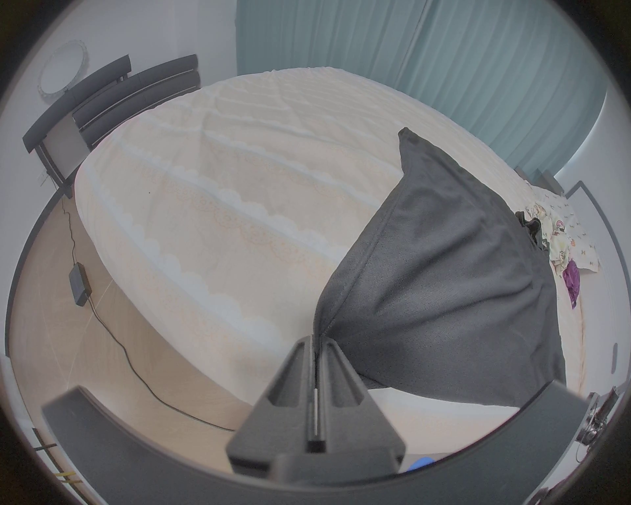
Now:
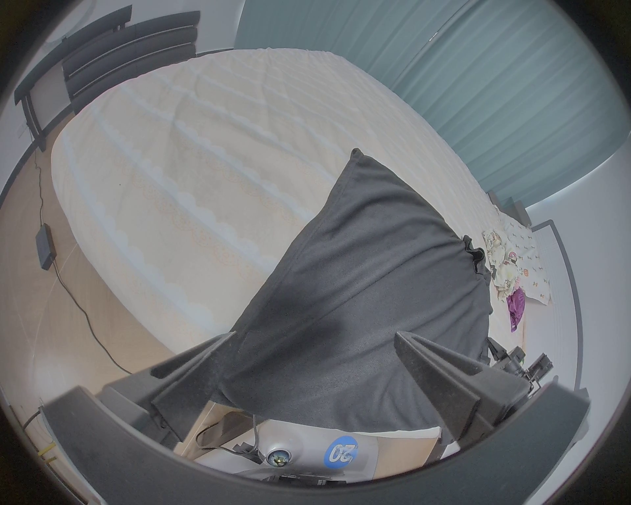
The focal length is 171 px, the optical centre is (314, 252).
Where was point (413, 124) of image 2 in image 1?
[428, 114]
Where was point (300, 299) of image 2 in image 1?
[390, 294]
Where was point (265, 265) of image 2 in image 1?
[339, 258]
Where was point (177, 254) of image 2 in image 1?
[223, 256]
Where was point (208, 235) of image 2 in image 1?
[261, 230]
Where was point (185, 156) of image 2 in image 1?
[221, 158]
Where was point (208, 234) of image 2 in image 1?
[261, 229]
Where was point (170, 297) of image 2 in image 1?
[216, 311]
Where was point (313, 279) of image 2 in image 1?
[398, 269]
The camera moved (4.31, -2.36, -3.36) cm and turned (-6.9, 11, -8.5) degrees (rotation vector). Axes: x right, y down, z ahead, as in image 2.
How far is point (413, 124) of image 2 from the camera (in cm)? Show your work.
In image 1: (428, 114)
Lens distortion: too large to triangulate
Depth: about 58.6 cm
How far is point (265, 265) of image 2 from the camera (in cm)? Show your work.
In image 1: (339, 258)
Lens distortion: small
Corrected for the turn = (339, 258) rotated by (6.9, -11, 8.5) degrees = (306, 239)
Shift in x = 306 - 265 = 41 px
Pixels from centre = 306 - 314 = -8 px
Depth = (focal length * move right - pixels from centre * move ahead) / shift = (171 * 4.31 - (-8) * (-3.36)) / 41 = (737.01 - 26.88) / 41 = 710.13 / 41 = 17.3 cm
